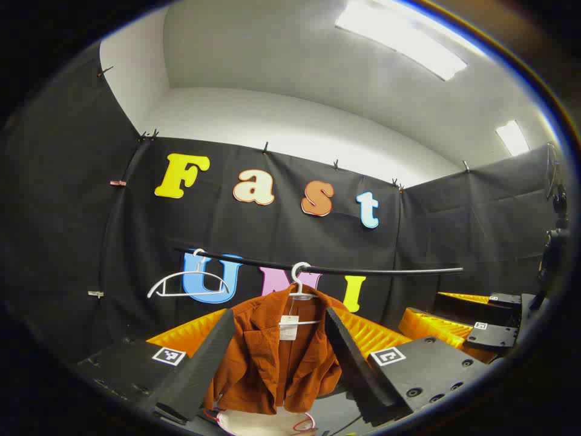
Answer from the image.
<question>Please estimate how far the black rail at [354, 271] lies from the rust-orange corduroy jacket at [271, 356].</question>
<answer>31.6 cm</answer>
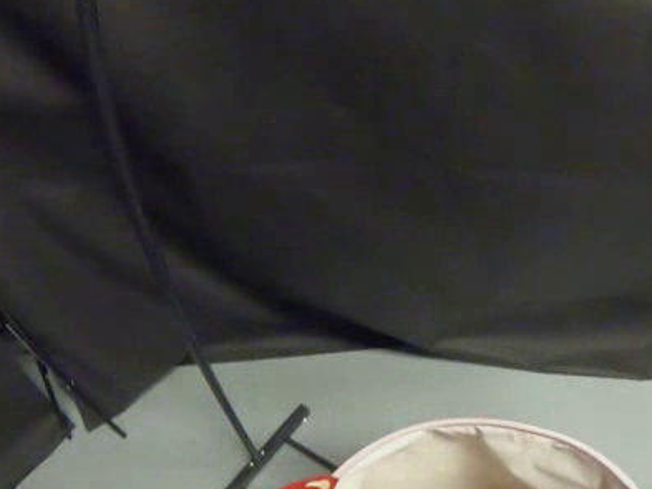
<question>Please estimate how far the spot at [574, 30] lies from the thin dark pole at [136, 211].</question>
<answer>56.2 cm</answer>
